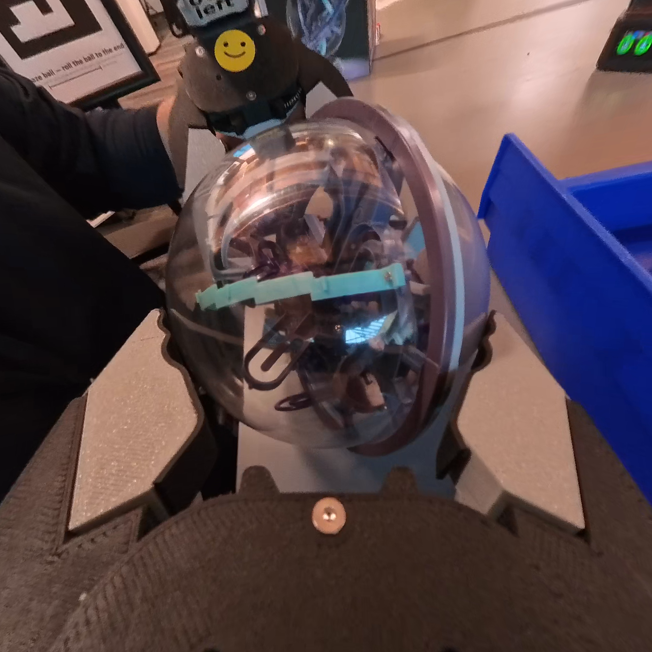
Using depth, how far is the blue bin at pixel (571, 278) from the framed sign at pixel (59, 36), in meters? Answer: around 0.870 meters
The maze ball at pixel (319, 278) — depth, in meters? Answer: around 0.090 meters
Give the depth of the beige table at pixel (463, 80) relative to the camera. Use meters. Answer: around 0.431 meters
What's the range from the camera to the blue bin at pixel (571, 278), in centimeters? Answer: around 14.3 centimeters
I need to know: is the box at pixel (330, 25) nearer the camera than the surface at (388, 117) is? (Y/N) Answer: N
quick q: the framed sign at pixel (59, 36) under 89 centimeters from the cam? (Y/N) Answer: Y
